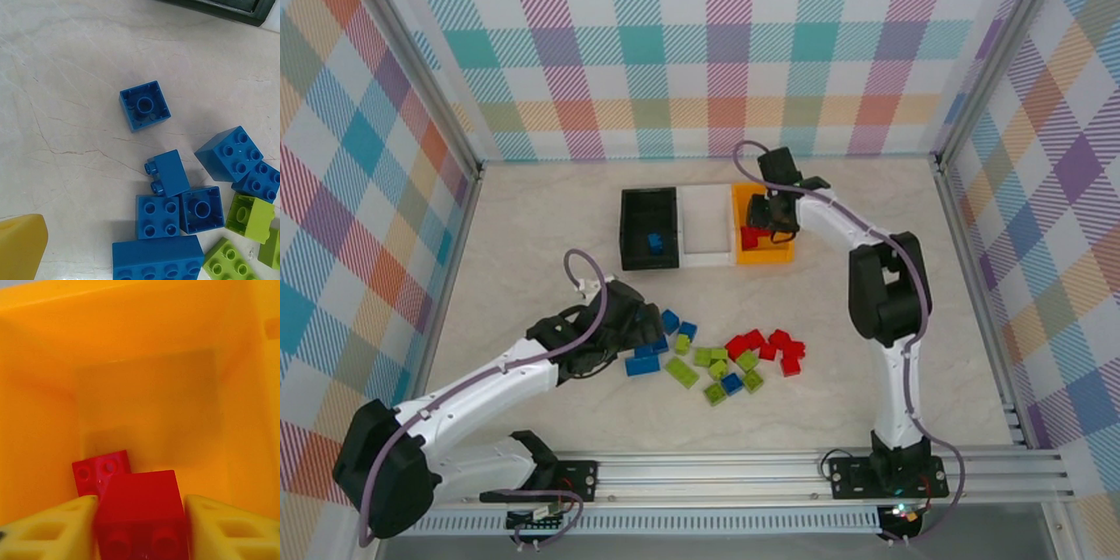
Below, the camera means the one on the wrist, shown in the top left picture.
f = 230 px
### how about the lone blue brick @ (145,105), up or down from the gripper axis in the gripper cam?
up

### Robot, how far forward along the approach axis is the lone blue brick @ (145,105) from your fingertips?
roughly 11.2 cm

### In this wrist-cam shot, is the lone blue brick @ (145,105) right of the fingers? Yes or no?
no

